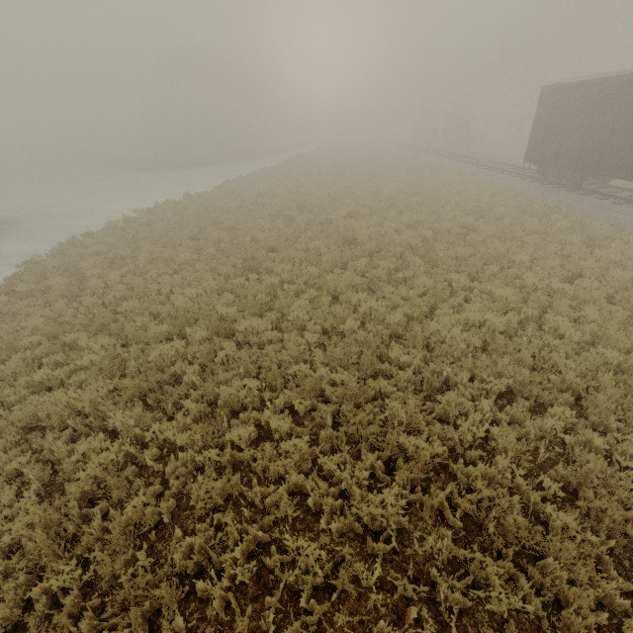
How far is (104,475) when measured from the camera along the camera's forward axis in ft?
16.8

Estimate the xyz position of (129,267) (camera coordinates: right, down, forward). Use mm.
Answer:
(-7911, -2067, 13359)

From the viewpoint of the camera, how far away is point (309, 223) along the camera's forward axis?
53.8 ft

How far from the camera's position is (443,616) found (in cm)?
360

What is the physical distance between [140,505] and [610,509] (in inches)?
246

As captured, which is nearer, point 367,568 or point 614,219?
point 367,568

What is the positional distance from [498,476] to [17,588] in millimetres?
6509

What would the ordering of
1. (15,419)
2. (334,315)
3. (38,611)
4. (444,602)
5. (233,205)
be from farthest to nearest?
(233,205)
(334,315)
(15,419)
(38,611)
(444,602)

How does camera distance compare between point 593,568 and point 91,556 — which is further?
point 91,556

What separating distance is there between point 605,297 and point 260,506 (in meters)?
10.3

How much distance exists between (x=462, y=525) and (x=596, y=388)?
13.2 ft

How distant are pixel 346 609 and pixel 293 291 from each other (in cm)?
796

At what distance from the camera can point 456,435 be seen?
16.9ft

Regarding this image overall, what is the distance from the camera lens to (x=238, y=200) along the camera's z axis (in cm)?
2273

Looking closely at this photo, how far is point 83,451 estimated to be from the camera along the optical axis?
210 inches

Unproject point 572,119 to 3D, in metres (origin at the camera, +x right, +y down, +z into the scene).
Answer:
(12.38, -9.55, 15.32)

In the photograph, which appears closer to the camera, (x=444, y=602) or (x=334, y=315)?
(x=444, y=602)

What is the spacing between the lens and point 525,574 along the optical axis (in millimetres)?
3873

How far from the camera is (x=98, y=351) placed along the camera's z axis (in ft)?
24.6

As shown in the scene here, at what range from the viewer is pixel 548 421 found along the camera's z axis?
17.2 ft

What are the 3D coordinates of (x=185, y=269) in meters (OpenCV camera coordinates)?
(-5.33, -1.91, 12.87)

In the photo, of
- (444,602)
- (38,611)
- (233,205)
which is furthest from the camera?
(233,205)
